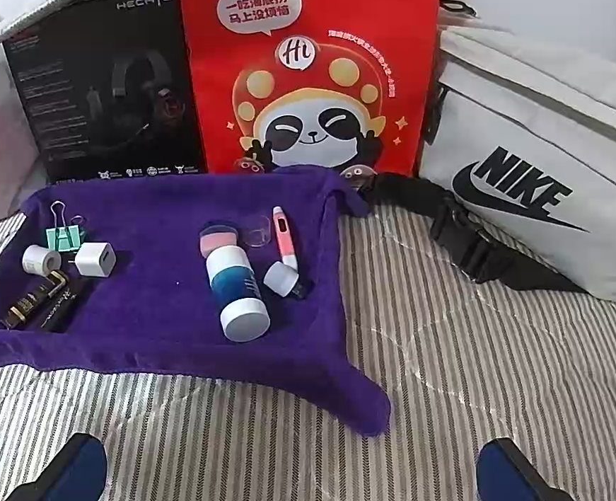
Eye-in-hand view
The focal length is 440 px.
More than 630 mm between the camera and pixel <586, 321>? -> no
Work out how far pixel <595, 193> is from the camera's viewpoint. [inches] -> around 12.6 in
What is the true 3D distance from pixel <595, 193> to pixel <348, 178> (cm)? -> around 25.2 cm
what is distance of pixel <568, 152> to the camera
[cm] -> around 32.8 cm
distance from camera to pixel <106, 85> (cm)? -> around 40.3 cm
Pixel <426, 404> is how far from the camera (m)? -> around 0.295 m
